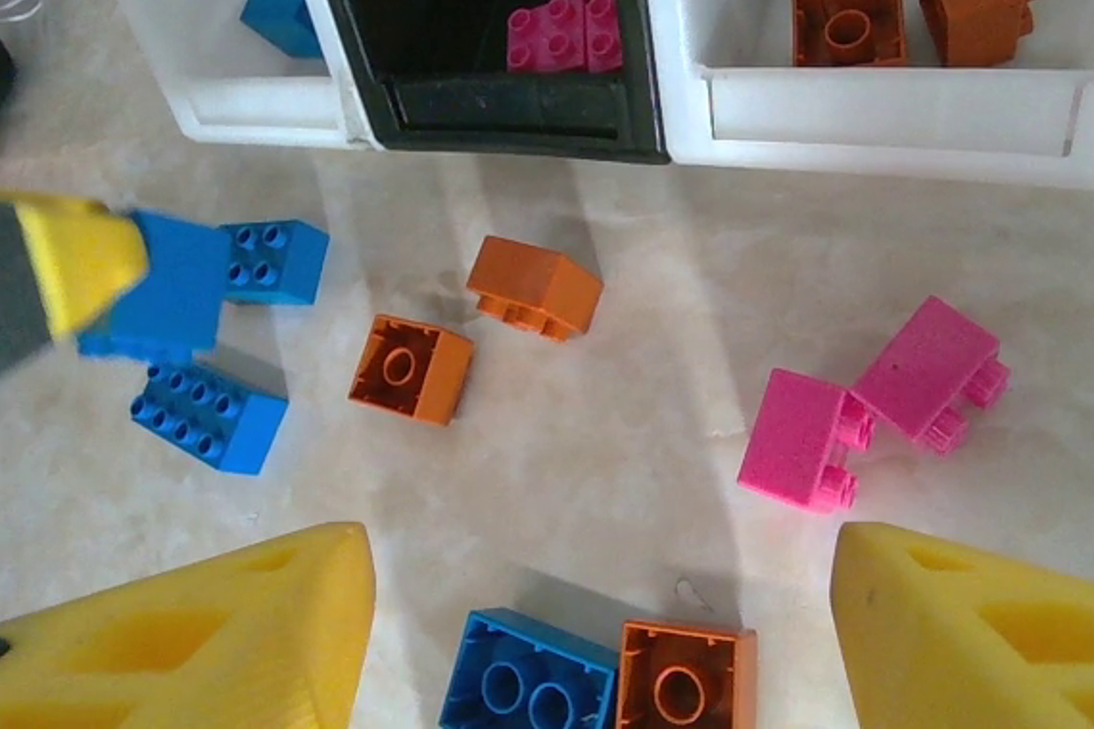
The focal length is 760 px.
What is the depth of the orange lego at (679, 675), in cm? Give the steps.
Real span ≈ 3.5 cm
Endpoints: (618, 675), (755, 675)
Span in the image = 755 - 618 = 137 px
Distance = focal length * real span / span in the image = 760 * 3.5 / 137 = 19.4 cm
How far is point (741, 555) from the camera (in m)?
0.214
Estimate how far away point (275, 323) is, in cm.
32.4
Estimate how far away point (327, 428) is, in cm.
29.4
